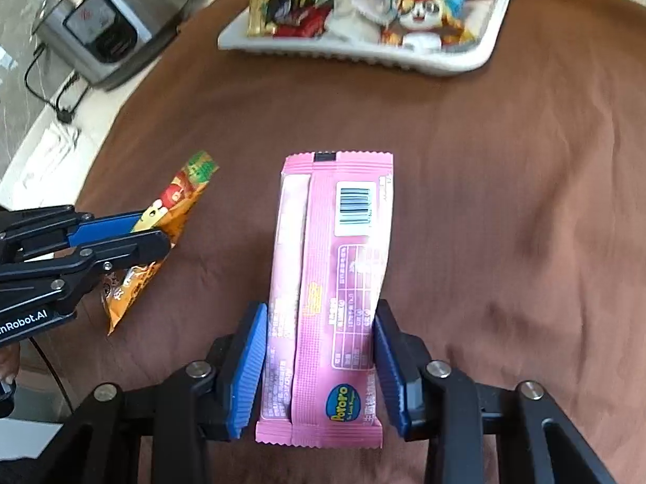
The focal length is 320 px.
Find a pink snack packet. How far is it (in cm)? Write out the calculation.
Pixel: (334, 217)
Edge pixels: (270, 296), (376, 301)
Apparent size = sqrt((376 - 270)^2 + (301 - 296)^2) = 106 px
Actual size ≈ 4.0 cm
Depth = focal length * actual size / apparent size = 320 * 4.0 / 106 = 12.1 cm
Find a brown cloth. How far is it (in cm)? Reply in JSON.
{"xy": [562, 240], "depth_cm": 13.3}
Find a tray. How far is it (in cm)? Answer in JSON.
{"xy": [328, 46], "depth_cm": 22.0}
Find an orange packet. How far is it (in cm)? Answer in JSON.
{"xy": [167, 215], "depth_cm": 16.9}
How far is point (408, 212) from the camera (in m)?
0.174
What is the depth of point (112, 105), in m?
0.413
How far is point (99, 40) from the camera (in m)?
0.329
